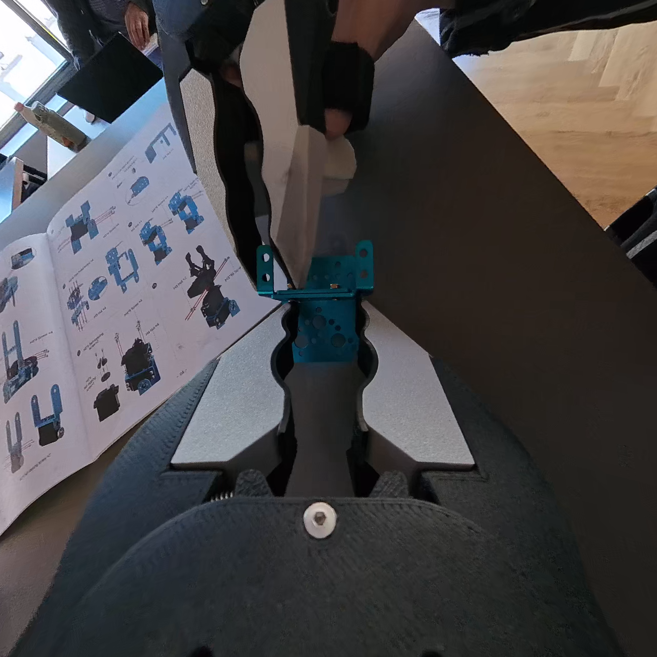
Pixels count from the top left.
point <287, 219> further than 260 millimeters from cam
No
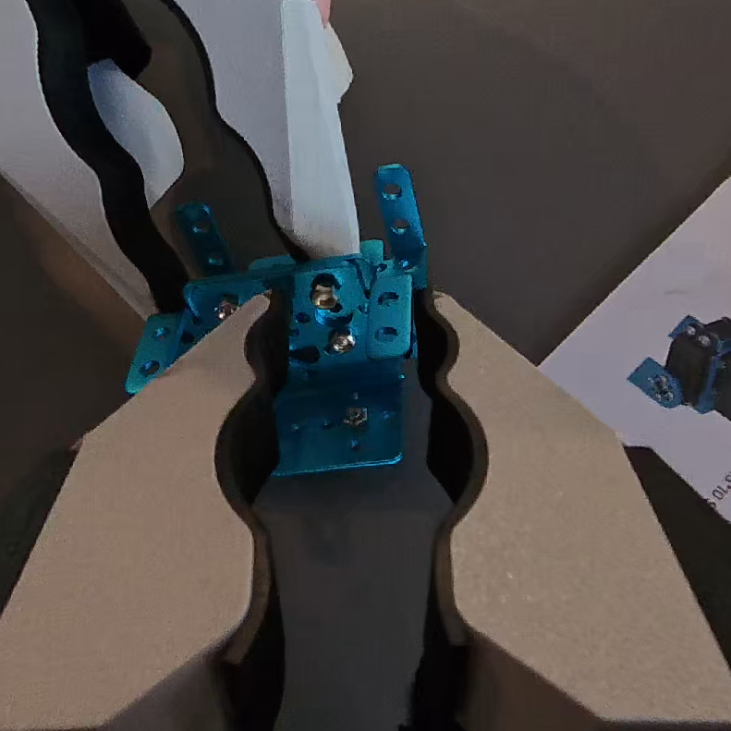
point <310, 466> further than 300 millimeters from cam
No
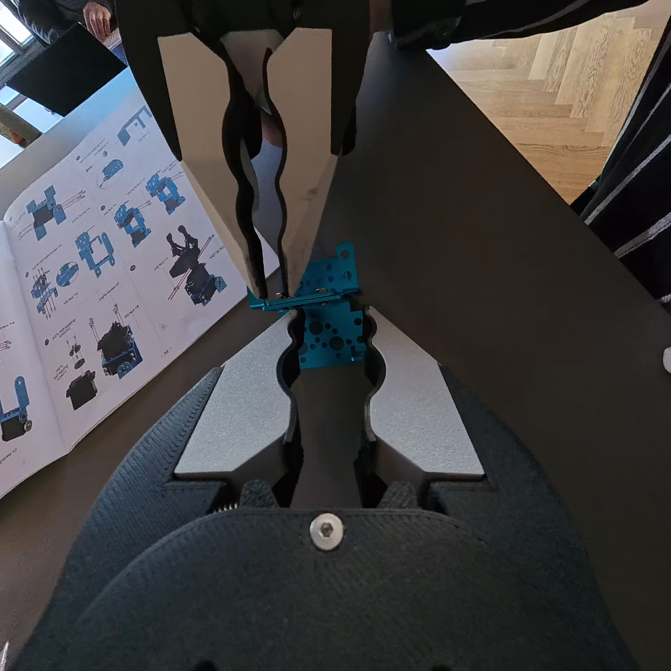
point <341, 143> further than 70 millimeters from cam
Yes
